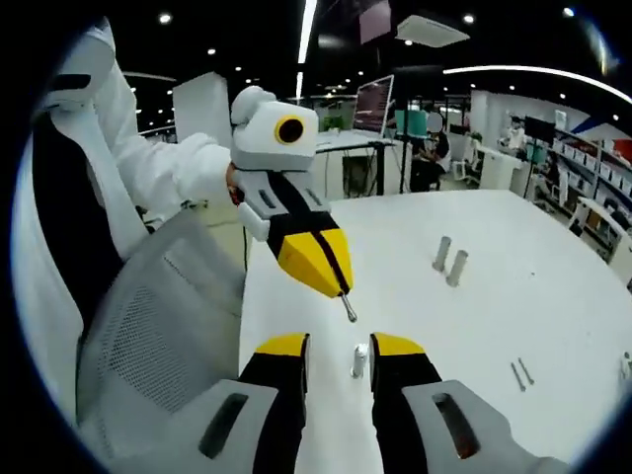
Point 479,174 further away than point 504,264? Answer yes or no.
yes
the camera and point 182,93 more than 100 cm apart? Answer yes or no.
yes
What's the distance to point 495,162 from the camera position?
228.8 cm
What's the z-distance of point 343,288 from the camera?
13.1 cm
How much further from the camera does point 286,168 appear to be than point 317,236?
3.4 cm
